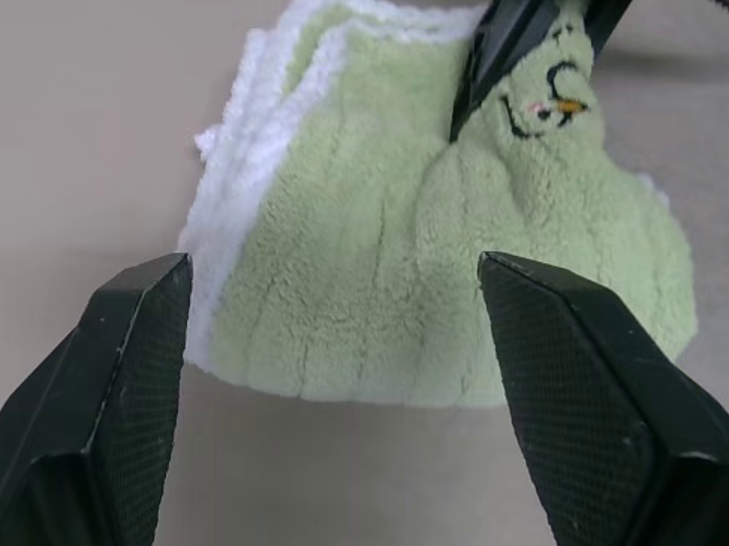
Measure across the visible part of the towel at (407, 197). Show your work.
Real size ~ 14.2 cm
Edges: (196, 193), (666, 202)
Size in pixels = sqrt((666 - 196)**2 + (202 - 193)**2) = 470 px
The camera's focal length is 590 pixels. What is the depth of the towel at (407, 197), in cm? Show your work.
Depth = focal length * real size / size in pixels = 590 * 14.2 / 470 = 17.8 cm
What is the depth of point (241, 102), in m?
0.213
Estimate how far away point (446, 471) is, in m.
0.146
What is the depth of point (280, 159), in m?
0.177
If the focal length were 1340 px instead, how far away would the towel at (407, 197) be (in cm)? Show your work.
Depth = focal length * real size / size in pixels = 1340 * 14.2 / 470 = 40.5 cm
